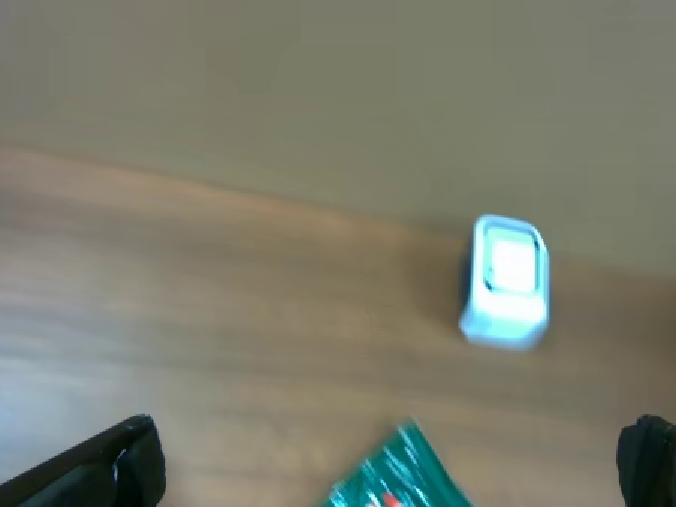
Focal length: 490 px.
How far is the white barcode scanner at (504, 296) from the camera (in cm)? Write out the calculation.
Actual size ≈ 15.2 cm
Edges: (502, 347), (509, 218)
Size in the image = √((509 − 502)² + (347 − 218)²) = 129 px
Distance = focal length × actual size ÷ size in the image = 490 × 15.2 ÷ 129 = 57.7 cm
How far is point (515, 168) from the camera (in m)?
0.57
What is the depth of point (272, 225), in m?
0.60
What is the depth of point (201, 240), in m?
0.56
